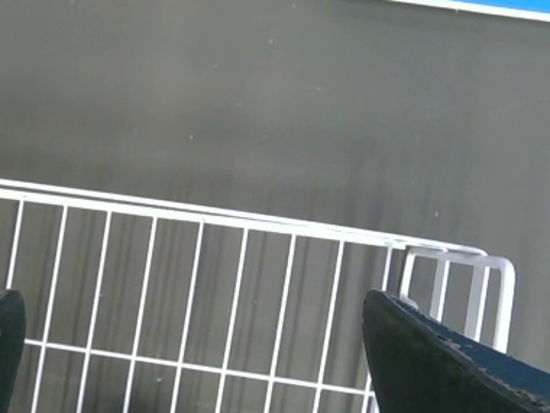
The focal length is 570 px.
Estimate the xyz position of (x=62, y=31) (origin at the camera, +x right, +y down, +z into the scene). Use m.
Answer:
(-0.141, -0.117, 0.367)

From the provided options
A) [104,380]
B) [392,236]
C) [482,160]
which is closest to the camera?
[392,236]

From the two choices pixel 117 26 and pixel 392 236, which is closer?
pixel 392 236

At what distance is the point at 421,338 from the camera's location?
113 mm

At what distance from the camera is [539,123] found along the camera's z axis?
37.8 cm

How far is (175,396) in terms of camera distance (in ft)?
1.150

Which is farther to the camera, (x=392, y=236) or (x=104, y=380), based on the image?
(x=104, y=380)

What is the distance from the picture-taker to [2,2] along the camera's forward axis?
36.6 centimetres

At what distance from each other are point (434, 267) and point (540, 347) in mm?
81

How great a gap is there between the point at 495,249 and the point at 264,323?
152 mm

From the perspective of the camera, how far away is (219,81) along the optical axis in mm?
370

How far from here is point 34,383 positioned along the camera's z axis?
0.349 metres

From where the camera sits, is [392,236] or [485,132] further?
[485,132]

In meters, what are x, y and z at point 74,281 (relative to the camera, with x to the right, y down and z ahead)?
(-0.130, 0.049, 0.355)

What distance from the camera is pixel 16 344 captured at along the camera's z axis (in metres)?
0.134

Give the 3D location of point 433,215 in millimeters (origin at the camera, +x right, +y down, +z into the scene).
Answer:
(99, 6, 371)

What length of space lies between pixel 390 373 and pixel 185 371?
24.8 centimetres

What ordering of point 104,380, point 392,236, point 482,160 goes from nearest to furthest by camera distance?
point 392,236 < point 104,380 < point 482,160

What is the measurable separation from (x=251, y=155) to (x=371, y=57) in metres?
0.099

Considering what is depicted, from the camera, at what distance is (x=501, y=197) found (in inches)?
14.72

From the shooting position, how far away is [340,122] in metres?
0.372

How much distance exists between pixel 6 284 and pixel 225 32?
21.9 cm

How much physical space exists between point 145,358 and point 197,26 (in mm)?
218
